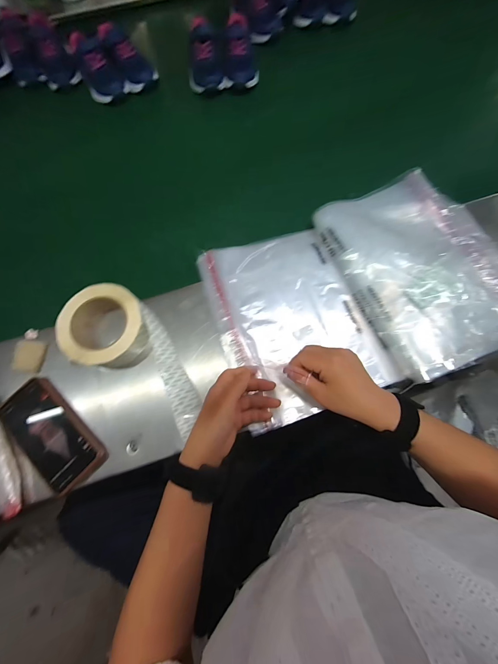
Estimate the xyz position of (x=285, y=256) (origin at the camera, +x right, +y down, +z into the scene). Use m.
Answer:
(0.061, -0.127, 0.460)

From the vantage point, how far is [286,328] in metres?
0.423

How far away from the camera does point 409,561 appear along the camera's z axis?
198 mm

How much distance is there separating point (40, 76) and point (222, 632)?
3.212 feet

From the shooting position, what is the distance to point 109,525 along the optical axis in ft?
1.558

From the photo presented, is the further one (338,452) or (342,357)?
(338,452)

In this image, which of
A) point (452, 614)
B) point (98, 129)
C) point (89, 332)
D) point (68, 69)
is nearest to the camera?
point (452, 614)

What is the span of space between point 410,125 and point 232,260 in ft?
1.688

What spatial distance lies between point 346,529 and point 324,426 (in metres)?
0.224

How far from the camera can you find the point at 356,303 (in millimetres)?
416

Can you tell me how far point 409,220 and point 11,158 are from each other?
77.6 cm

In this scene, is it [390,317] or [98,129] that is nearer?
[390,317]

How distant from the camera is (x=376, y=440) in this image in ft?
1.358

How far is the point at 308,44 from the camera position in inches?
26.11

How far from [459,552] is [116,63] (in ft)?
2.970

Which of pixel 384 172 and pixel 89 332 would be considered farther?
pixel 384 172

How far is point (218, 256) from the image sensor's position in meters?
0.457

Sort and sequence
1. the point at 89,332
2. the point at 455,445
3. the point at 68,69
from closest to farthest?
the point at 455,445 < the point at 89,332 < the point at 68,69

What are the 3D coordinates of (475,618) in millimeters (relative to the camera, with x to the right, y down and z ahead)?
(134, 170, 162)

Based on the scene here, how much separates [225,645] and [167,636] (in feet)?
0.248

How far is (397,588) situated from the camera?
0.616ft

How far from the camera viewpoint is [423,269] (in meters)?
0.397

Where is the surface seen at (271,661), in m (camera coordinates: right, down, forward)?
(0.016, 0.226, 0.189)
